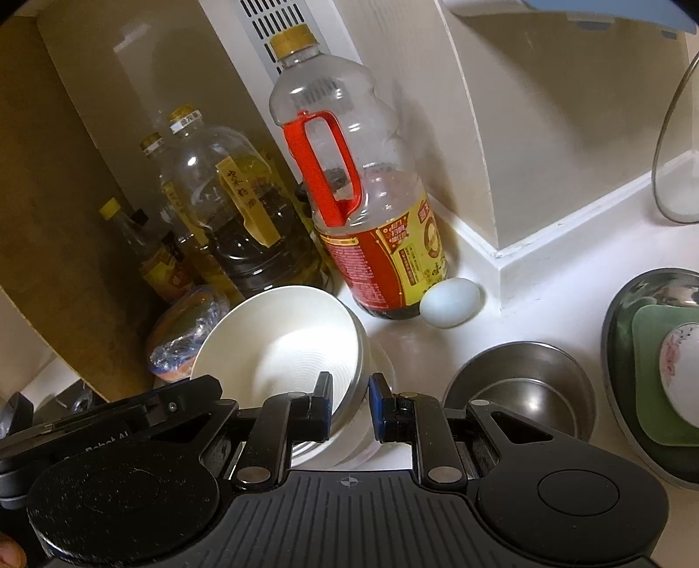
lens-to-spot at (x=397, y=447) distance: 24.7 cm
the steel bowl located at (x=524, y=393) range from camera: 23.2 cm
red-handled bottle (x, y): (x=371, y=210)
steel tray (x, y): (x=621, y=306)
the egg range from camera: 29.1 cm
